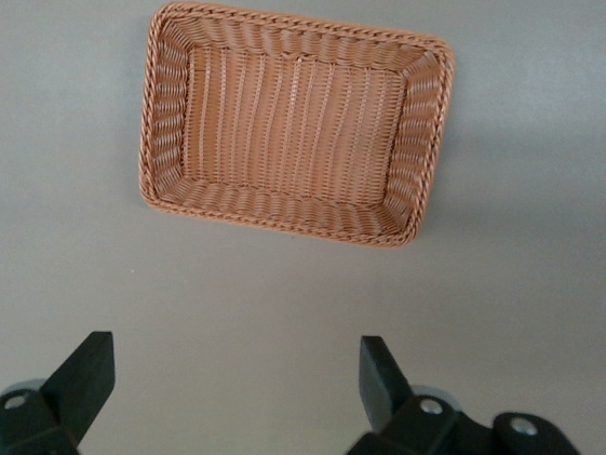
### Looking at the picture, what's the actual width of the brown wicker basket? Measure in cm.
24.3 cm

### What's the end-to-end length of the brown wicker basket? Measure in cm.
34.2 cm

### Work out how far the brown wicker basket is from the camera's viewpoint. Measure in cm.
53.8 cm

